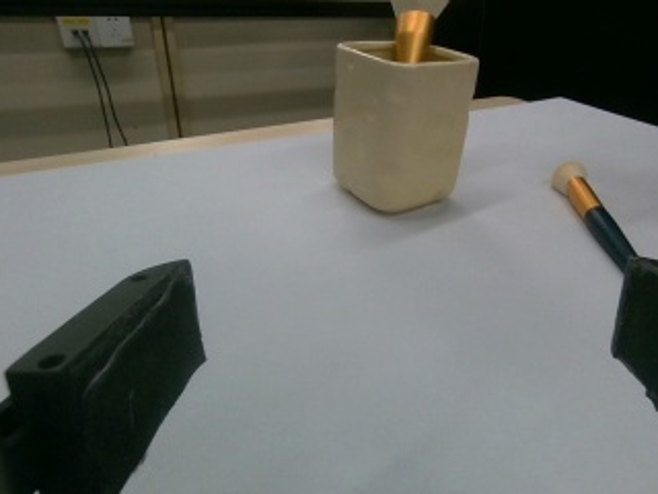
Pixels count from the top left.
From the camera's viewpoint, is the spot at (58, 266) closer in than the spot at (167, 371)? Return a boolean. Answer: false
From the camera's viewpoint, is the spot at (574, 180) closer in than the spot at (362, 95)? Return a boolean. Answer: false
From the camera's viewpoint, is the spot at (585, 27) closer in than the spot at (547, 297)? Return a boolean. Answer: false
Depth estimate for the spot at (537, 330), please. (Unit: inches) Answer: 9.1 inches
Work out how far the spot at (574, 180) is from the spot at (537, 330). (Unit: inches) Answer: 7.2 inches
